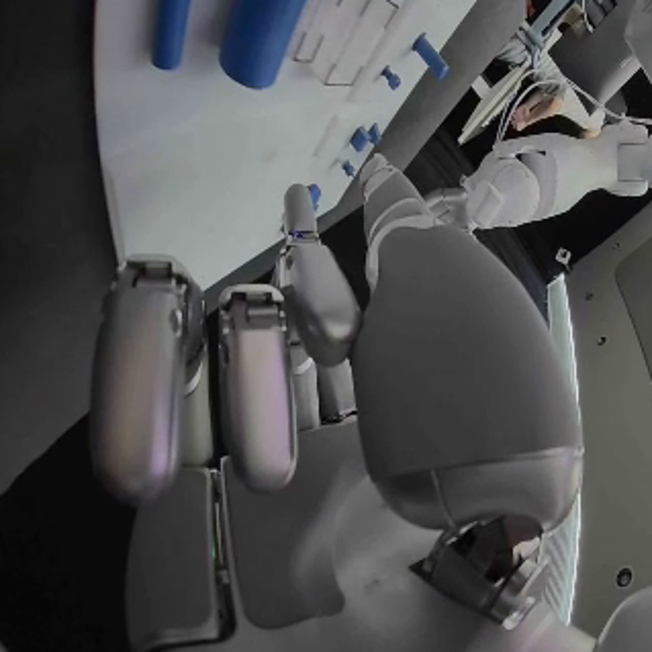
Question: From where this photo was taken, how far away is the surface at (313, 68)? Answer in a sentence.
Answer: From the lens, the surface at (313, 68) is about 0.155 m away.

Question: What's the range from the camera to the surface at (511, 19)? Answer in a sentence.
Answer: The estimated depth of the surface at (511, 19) from the camera is 0.324 m.

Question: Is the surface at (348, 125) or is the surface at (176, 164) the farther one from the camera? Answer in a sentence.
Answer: When the surface at (348, 125) and the surface at (176, 164) are compared by camera distance, the farther is the surface at (348, 125).

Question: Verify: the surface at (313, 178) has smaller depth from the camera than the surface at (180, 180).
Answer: No

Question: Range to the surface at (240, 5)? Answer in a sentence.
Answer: The distance from the camera to the surface at (240, 5) comes out to 0.085 m.

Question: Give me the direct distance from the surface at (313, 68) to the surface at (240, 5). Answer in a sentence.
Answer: The distance separating the surface at (313, 68) and the surface at (240, 5) is roughly 0.082 m.

